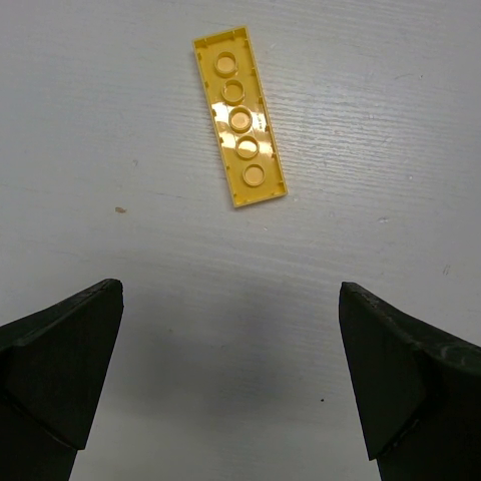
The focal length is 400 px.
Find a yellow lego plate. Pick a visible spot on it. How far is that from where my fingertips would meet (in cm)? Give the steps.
Where the fingertips would meet: pixel (228, 288), depth: about 14.9 cm
Yellow lego plate: pixel (224, 55), depth: about 21.8 cm
Ahead = object depth - fingertip depth = 21.8 - 14.9 = 6.9 cm
Right of the fingertips: about -0.5 cm
Down from the fingertips: about -12.2 cm
Distance = sqrt(ahead^2 + right^2 + down^2) = sqrt(6.9^2 + (-0.5)^2 + (-12.2)^2) = 14.0 cm
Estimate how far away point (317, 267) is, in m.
0.237
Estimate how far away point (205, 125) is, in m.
0.231
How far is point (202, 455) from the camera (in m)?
0.250
